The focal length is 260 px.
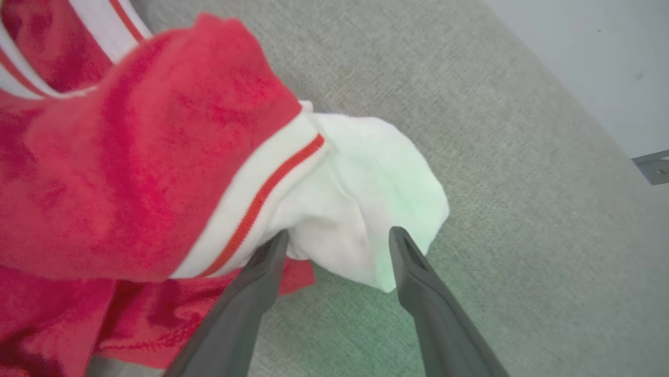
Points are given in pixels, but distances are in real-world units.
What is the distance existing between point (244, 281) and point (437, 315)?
5.3cm

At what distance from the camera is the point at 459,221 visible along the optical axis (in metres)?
0.14

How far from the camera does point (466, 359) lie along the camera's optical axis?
2.16 inches

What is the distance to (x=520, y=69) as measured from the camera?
0.17 meters

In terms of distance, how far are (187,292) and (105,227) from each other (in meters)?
0.04

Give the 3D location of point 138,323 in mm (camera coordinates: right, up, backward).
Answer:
(-77, -54, -99)

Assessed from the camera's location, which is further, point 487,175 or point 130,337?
point 487,175

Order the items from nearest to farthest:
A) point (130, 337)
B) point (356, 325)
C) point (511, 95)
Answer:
point (130, 337) → point (356, 325) → point (511, 95)

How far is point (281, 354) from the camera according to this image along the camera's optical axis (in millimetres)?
119

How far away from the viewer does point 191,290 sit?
0.10 m

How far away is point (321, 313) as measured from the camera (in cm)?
12.3

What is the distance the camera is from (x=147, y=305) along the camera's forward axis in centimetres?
10.1

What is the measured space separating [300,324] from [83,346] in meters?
0.08

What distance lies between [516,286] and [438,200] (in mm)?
73

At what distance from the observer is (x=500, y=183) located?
5.90 inches

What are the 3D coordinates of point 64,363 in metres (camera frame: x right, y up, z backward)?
(-0.101, -0.066, -0.090)

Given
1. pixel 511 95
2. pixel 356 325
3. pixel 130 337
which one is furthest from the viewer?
pixel 511 95

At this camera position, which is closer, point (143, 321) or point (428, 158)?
point (143, 321)

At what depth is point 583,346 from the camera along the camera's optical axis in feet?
0.49

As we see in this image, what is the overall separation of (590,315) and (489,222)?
0.308 feet

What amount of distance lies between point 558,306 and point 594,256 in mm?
44

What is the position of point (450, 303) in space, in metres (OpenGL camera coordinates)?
(0.031, -0.031, -0.068)

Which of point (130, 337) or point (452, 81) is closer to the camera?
point (130, 337)
